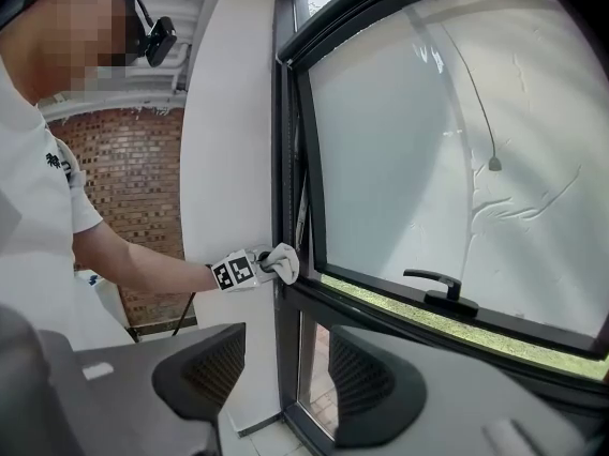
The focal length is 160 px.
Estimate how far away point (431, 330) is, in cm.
19.3
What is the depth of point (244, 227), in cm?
45.5
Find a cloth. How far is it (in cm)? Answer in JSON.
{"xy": [282, 261], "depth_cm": 40.0}
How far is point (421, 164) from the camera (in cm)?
24.8
